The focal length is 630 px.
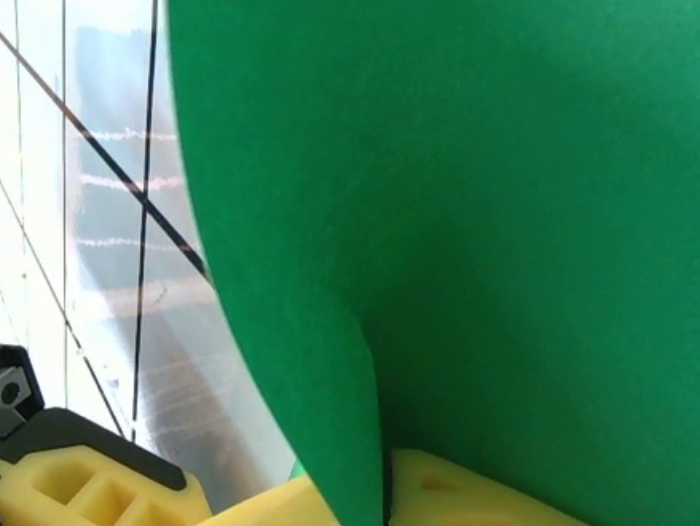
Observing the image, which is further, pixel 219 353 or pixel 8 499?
pixel 219 353

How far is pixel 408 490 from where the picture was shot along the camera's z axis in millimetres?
78

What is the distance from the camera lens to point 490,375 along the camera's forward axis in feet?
0.26

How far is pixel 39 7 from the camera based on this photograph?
27.6 cm

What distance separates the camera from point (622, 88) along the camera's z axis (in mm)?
61

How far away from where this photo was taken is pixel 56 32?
0.26m

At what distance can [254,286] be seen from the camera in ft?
0.23

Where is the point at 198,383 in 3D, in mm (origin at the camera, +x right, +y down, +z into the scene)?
(-40, 32, 170)

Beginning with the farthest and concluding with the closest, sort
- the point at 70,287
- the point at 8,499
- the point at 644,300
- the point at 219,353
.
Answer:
the point at 70,287
the point at 219,353
the point at 8,499
the point at 644,300

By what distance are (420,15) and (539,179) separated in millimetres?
22

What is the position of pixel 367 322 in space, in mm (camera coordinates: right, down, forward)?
(2, 8, 85)

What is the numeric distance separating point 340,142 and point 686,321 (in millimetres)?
42

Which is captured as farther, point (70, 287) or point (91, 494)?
point (70, 287)

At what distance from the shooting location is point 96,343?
257 mm

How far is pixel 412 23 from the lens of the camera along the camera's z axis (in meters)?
0.07

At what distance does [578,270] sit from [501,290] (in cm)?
1.1

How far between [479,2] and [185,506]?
0.12 meters

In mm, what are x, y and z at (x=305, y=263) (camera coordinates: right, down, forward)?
(-5, 0, 76)

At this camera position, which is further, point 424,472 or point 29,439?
point 29,439

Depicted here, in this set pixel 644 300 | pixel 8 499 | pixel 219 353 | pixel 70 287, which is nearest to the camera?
pixel 644 300

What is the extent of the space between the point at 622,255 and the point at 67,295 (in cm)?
27.8

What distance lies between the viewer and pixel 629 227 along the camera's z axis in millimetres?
63
